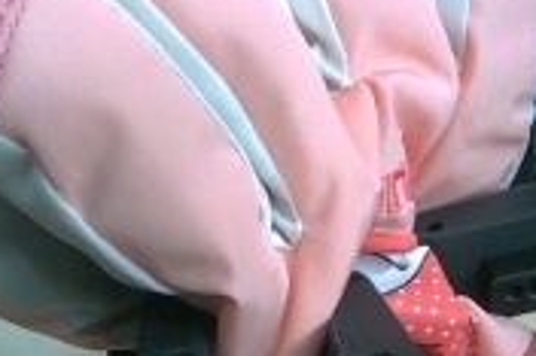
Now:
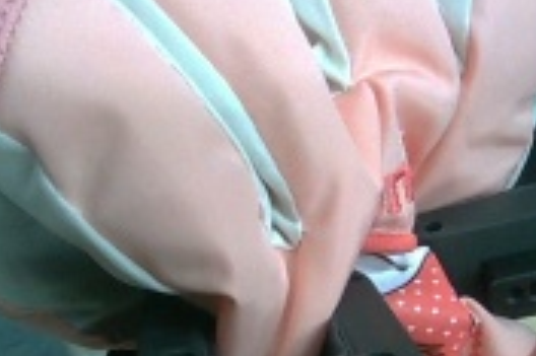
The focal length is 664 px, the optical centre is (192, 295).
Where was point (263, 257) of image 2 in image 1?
moved
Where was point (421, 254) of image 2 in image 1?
moved
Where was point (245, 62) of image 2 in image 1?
moved
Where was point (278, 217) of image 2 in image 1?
moved
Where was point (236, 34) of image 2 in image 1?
moved
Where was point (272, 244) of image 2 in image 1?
moved
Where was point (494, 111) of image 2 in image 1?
moved
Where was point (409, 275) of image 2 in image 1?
moved
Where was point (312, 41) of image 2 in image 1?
moved
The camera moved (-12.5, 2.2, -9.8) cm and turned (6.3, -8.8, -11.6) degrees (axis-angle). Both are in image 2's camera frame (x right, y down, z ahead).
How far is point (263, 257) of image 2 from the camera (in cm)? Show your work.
Match in image 1: it moved, so can't triangulate
Depth ≈ 8.2 cm
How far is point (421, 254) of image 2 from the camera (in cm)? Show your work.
Match in image 1: it moved, so can't triangulate
Depth ≈ 9.8 cm
